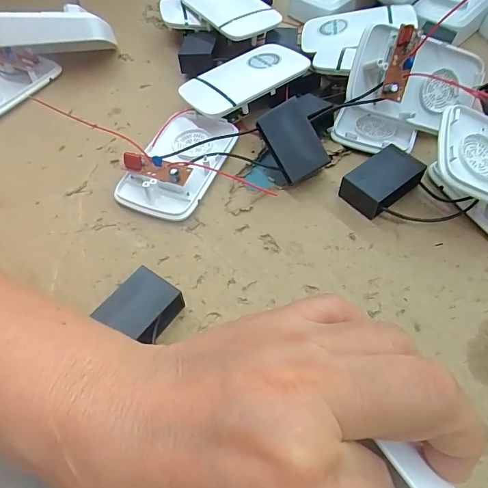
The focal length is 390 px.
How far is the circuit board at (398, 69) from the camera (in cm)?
24.6
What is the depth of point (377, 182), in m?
0.24
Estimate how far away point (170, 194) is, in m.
0.26
